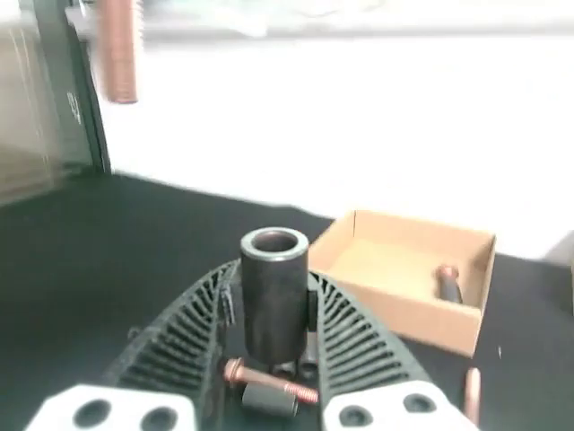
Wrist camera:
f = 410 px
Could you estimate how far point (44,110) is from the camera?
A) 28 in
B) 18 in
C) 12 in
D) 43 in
A)
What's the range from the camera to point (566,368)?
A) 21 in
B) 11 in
B)
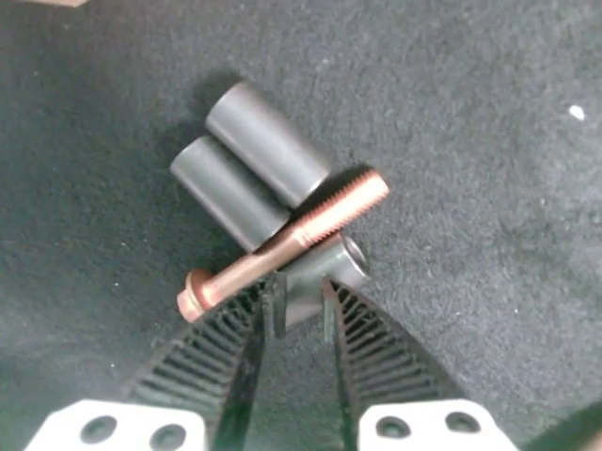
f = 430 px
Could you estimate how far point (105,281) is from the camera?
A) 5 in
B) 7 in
B)
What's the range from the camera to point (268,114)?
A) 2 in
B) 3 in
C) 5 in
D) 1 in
C)
